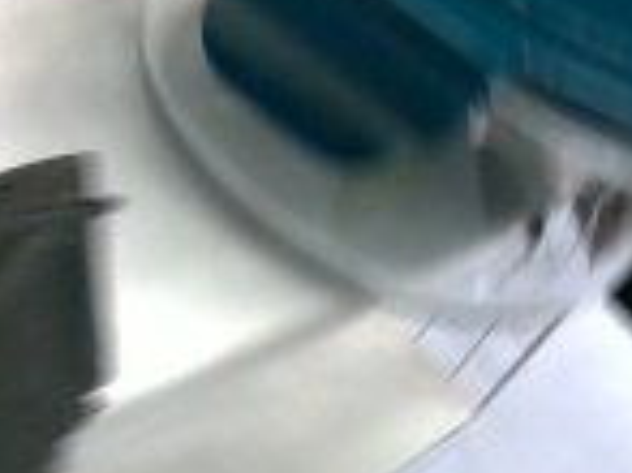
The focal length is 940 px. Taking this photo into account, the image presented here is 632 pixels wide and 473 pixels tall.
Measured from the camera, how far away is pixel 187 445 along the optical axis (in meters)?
0.37

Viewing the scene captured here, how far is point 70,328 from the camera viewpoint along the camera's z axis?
0.09 m

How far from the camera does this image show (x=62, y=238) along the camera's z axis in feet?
0.27

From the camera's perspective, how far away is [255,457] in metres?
0.38

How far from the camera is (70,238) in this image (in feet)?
0.28
